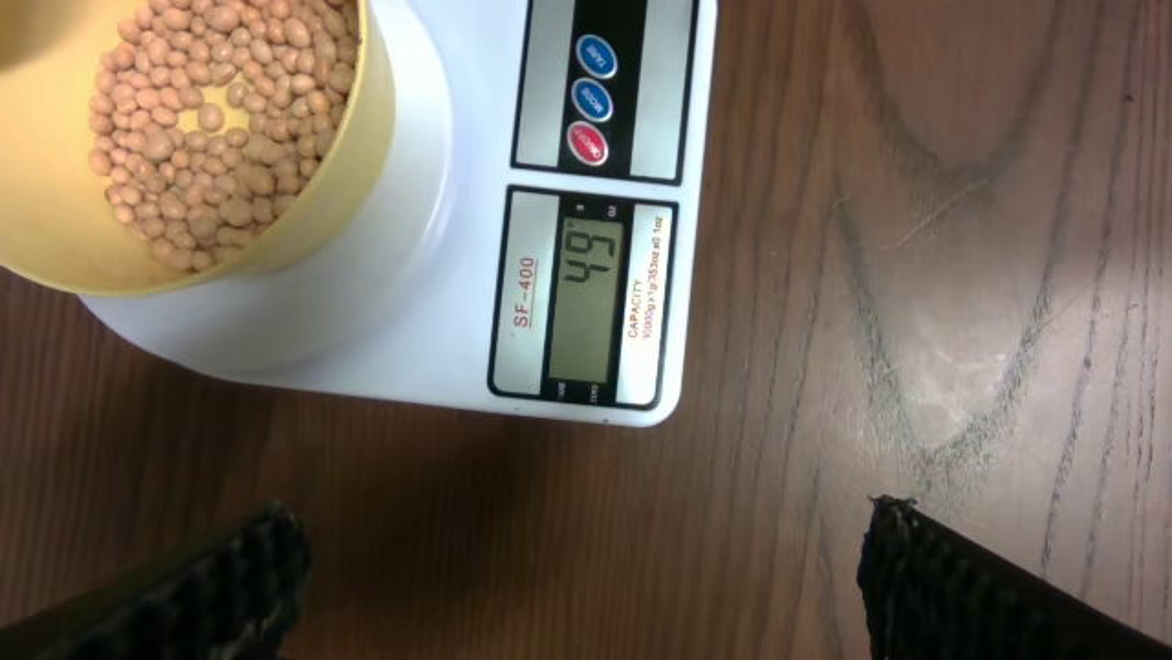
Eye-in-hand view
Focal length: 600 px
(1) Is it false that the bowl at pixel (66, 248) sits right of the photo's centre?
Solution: yes
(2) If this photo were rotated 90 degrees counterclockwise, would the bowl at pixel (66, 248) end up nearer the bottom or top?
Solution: bottom
